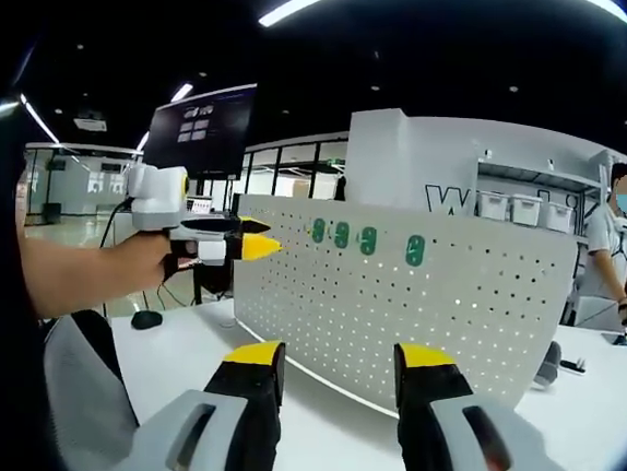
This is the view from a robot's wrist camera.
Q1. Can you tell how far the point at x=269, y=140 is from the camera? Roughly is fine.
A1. 189in

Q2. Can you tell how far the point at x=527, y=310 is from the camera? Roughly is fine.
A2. 8in

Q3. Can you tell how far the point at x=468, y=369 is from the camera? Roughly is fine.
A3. 10in

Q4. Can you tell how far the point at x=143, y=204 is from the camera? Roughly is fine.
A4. 8in

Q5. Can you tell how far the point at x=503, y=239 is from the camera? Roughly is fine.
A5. 9in

